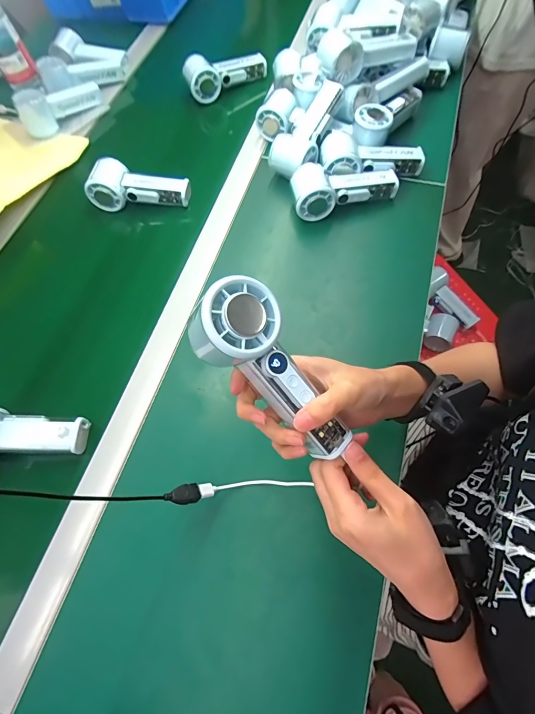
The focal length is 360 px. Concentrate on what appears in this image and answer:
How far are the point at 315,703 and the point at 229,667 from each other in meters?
0.082

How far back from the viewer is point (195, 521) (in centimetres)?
38.4

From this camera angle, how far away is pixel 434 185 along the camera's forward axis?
1.850ft

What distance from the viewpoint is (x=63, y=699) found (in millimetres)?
332

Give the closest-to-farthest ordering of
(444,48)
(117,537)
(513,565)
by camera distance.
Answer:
(513,565), (117,537), (444,48)

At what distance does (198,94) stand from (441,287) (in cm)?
61.7

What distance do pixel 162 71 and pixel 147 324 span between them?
0.841m

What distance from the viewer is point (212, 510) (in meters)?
0.384

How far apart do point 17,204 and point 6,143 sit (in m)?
0.212

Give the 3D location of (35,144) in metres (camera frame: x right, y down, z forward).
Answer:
(-0.444, -0.407, 0.691)

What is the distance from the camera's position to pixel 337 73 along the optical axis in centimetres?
58.4

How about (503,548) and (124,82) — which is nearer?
(503,548)

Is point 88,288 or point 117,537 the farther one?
point 88,288

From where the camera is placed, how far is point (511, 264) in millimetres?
1411

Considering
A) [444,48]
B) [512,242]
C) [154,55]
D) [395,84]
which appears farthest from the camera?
[512,242]

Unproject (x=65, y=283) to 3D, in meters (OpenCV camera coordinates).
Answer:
(-0.333, -0.122, 0.596)

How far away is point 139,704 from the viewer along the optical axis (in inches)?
13.05

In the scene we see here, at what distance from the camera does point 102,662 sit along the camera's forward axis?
1.131 feet

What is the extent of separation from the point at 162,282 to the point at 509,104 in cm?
90.0

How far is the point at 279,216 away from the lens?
54.8cm

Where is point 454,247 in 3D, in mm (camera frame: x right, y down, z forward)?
(687, -401, 1327)

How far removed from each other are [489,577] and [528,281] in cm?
144.1

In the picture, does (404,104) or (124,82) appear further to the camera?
(124,82)
